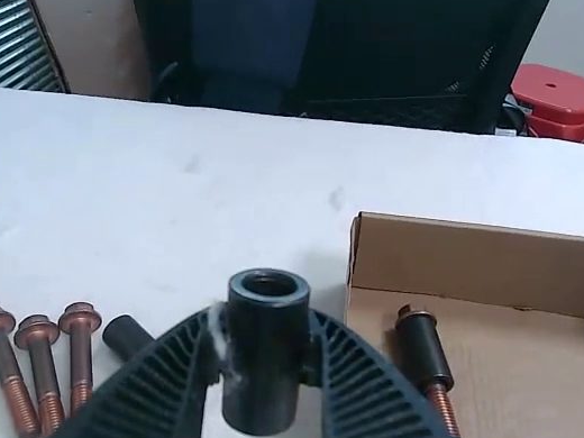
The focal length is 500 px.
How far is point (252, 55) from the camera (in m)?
0.629
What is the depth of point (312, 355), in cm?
12.1
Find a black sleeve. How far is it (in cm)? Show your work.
Location: (268, 379)
Endpoints: (260, 268), (260, 436)
Size in pixels = 436 - 268 = 168 px
Real size ≈ 4.2 cm
Depth = focal length · real size / size in pixels = 500 · 4.2 / 168 = 12.5 cm
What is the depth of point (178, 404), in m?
0.095
